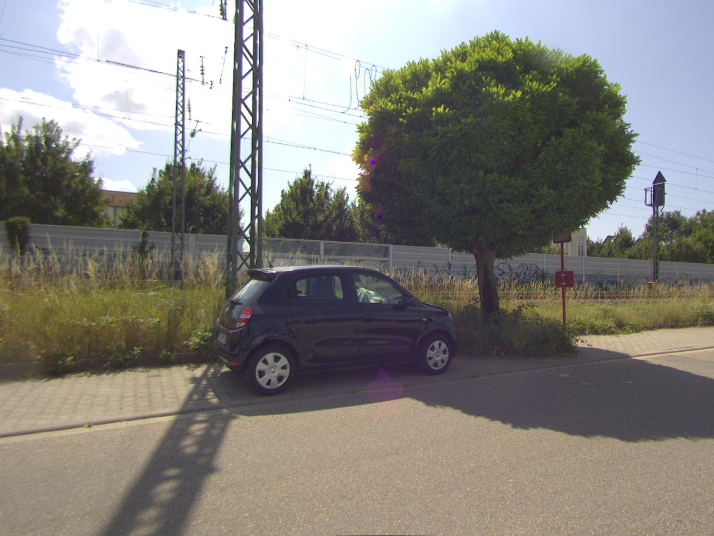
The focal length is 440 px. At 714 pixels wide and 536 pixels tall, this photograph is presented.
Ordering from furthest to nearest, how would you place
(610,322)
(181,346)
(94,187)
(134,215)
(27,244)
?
(134,215), (94,187), (27,244), (610,322), (181,346)

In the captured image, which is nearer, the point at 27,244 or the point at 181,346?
the point at 181,346

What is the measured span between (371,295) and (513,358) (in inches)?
116

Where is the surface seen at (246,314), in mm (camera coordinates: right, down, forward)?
(-1296, 522, 5263)

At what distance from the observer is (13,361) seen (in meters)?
6.36

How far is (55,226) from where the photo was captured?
2235cm

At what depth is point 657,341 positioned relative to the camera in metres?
10.1

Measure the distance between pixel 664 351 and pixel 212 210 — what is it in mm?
24914

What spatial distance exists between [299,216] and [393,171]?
74.4 feet

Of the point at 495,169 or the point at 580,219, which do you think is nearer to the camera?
the point at 495,169

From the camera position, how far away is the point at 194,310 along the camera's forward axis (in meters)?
7.95

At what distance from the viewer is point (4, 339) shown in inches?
251

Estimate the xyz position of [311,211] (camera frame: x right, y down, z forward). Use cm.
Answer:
(-312, -375, 3060)

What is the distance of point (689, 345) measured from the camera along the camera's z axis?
954cm

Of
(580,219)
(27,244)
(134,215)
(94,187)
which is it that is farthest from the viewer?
(134,215)

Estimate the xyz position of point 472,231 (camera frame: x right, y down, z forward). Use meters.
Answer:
(2.18, -0.66, 8.12)

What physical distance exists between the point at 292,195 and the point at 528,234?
24838 mm

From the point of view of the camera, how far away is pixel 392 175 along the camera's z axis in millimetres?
8370

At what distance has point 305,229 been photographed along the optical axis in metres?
31.6

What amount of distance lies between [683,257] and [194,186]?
56.6 m

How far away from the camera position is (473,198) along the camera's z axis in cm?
755

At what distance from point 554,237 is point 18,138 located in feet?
92.9

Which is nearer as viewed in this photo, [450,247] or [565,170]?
[565,170]
